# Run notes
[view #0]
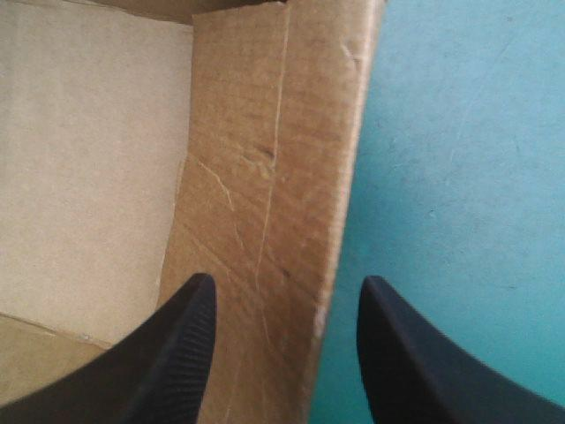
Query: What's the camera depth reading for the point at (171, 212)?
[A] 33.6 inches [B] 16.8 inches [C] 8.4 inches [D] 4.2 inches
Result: C
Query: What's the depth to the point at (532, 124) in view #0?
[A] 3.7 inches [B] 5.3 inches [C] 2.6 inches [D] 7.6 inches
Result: D
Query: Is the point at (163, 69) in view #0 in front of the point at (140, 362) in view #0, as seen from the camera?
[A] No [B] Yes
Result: A
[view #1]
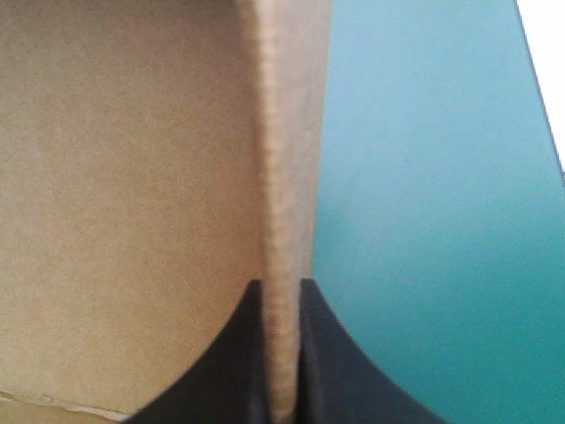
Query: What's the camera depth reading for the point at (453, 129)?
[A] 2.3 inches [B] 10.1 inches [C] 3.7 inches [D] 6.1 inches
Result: B
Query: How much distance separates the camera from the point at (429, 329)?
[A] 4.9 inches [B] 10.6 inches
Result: B
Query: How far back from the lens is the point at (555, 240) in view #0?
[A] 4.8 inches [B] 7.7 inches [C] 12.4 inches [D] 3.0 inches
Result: B
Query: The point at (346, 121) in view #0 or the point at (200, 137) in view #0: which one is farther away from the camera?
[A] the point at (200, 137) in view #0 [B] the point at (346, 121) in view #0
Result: A
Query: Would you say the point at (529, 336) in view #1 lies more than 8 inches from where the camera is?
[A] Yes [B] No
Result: A
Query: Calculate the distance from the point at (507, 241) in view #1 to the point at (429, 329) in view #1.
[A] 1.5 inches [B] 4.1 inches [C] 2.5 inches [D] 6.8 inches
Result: C
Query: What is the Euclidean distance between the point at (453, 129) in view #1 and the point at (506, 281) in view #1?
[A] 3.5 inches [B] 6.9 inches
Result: A
